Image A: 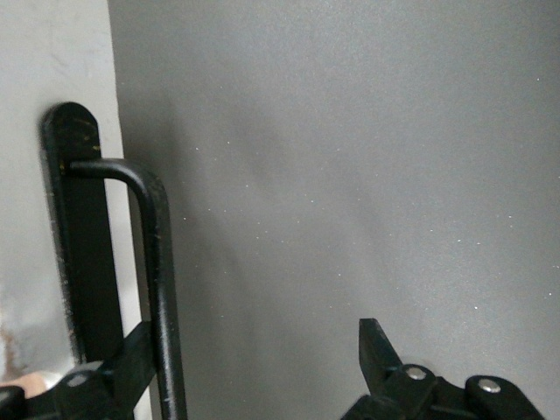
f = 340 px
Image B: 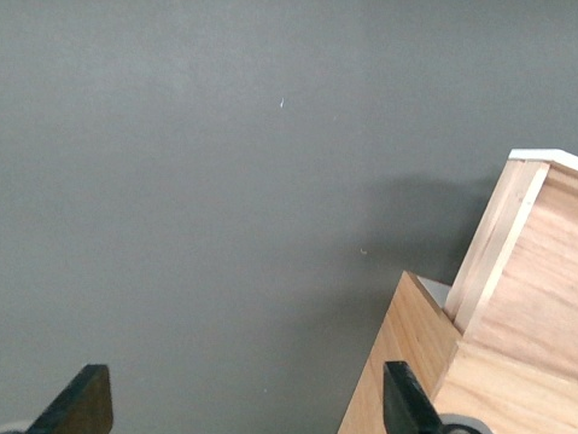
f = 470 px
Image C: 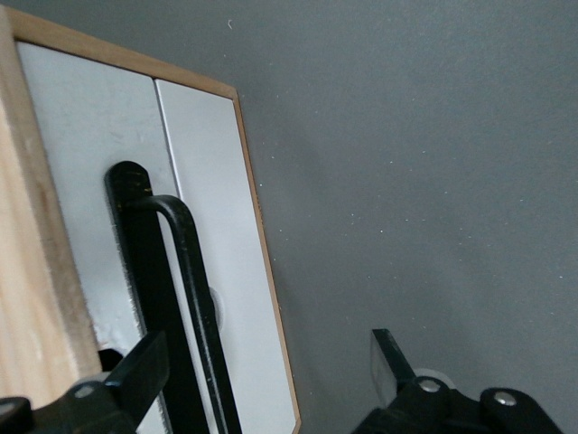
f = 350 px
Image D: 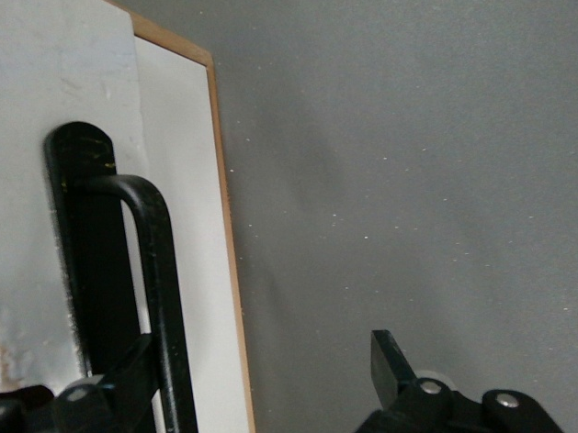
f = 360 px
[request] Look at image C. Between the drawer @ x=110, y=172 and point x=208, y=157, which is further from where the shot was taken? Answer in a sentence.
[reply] My answer is point x=208, y=157.
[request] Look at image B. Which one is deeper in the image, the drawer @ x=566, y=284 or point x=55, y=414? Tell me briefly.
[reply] Probably the drawer @ x=566, y=284.
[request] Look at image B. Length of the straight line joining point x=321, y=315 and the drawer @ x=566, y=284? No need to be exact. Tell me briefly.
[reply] approx 11 inches
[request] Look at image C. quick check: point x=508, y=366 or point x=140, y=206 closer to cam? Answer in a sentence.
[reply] Point x=140, y=206 sits closer.
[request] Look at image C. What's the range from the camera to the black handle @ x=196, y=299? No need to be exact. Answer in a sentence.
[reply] That's 7 inches.
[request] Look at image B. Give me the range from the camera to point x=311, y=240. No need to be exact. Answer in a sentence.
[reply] That's 23 inches.
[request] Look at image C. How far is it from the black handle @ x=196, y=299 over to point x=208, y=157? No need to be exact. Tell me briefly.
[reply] approx 5 inches
